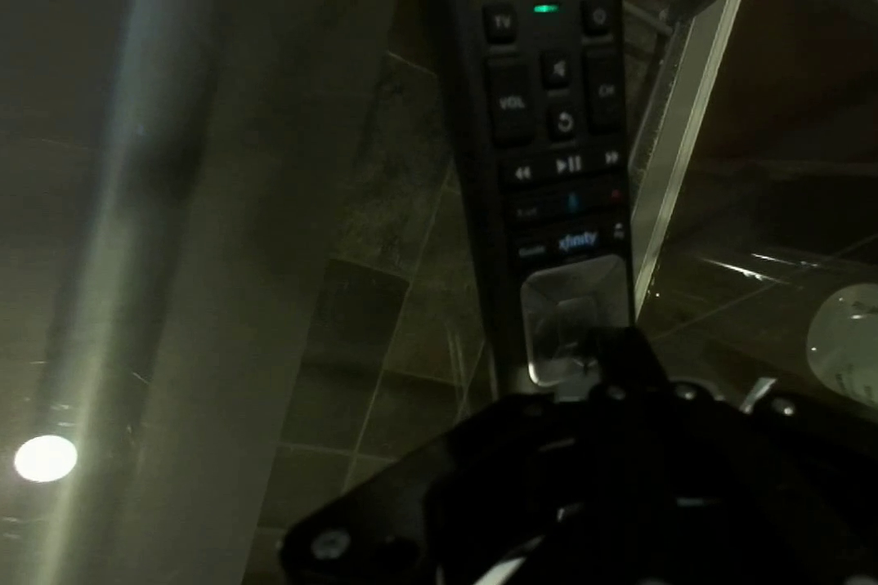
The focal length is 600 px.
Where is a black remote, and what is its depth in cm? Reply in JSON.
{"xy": [530, 51], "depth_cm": 14.3}
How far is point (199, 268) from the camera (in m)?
0.158
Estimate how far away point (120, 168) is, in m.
0.146
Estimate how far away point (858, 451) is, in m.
0.106
